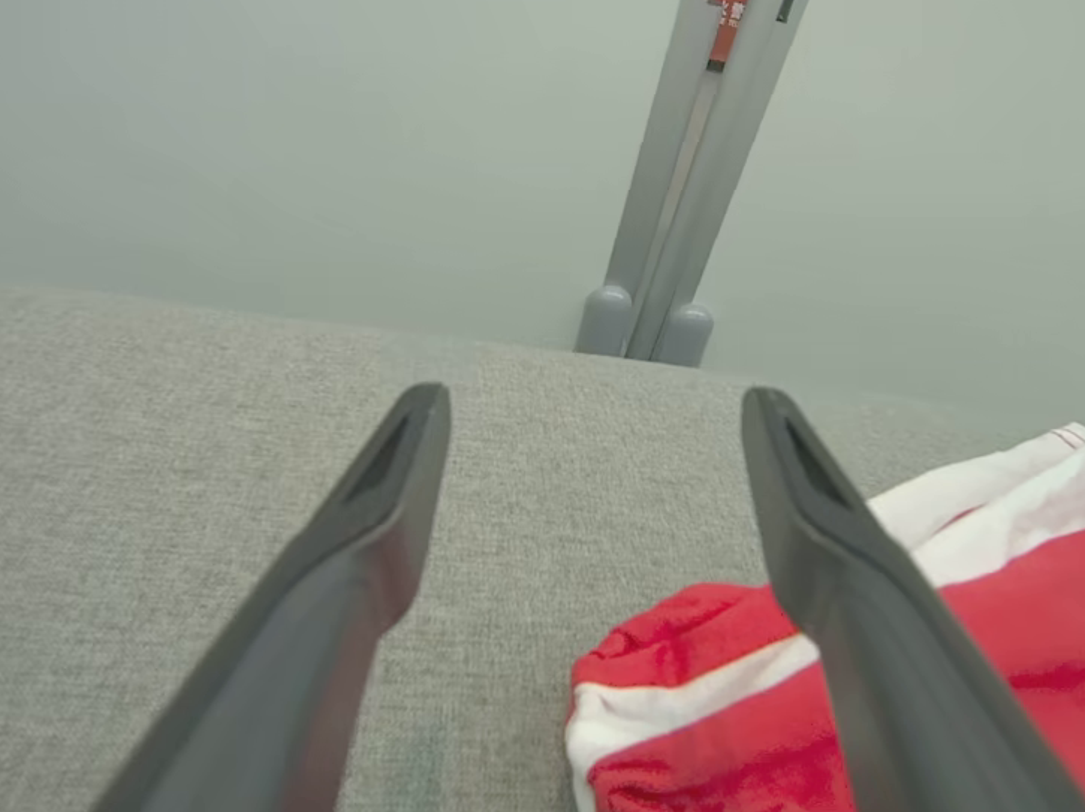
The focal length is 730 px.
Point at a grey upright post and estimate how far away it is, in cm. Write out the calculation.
Pixel: (725, 115)
Edges: (657, 85), (764, 117)
Size in pixels = sqrt((764 - 657)^2 + (117 - 85)^2) = 112 px
Physical size: about 8.0 cm
Distance = focal length * physical size / size in pixels = 730 * 8.0 / 112 = 52.1 cm
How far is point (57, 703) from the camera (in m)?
0.142
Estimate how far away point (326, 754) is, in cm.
6.7
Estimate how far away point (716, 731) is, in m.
0.128
